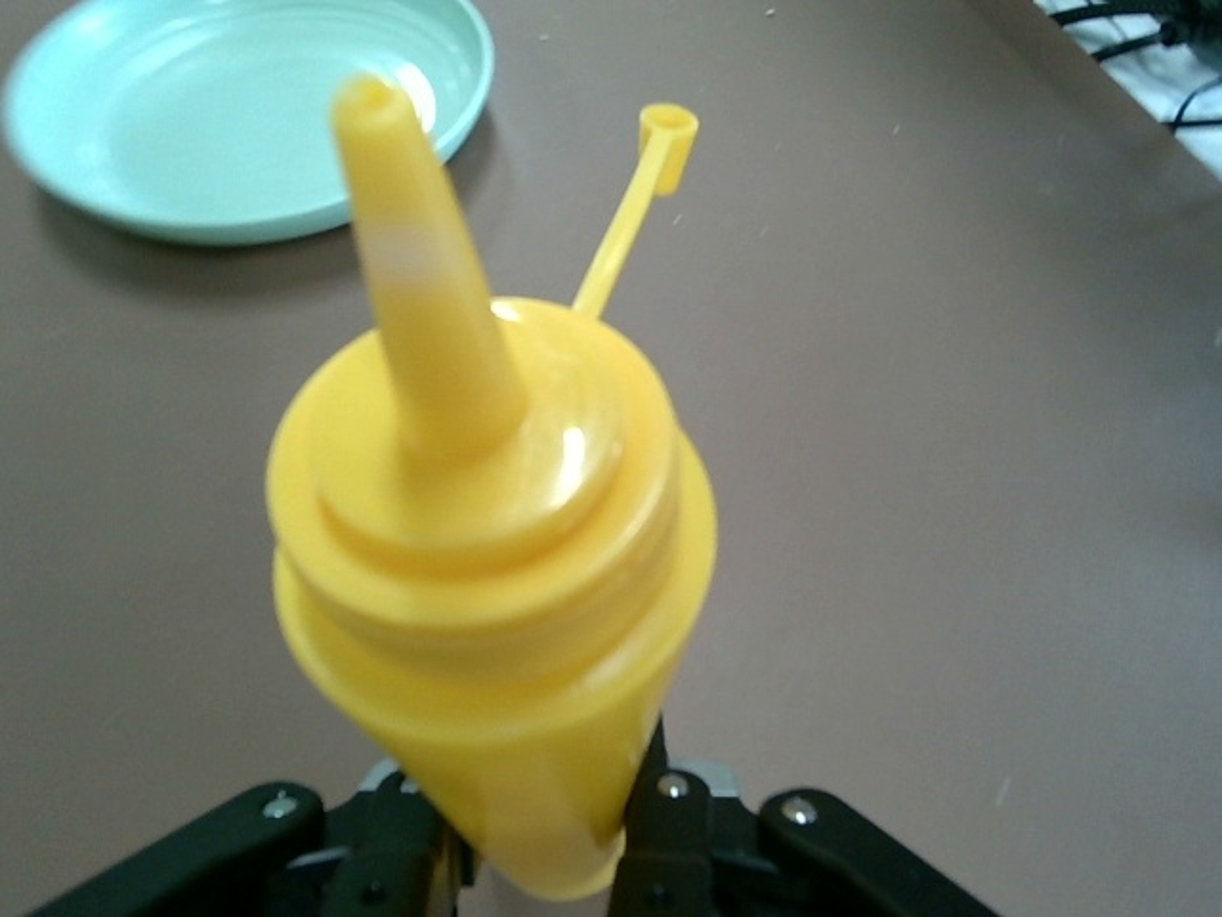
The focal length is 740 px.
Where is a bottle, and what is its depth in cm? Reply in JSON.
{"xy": [489, 497], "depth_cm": 6.3}
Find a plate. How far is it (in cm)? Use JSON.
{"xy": [172, 115], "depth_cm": 33.7}
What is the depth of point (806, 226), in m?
0.32
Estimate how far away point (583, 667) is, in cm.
7.2
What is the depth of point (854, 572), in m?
0.24
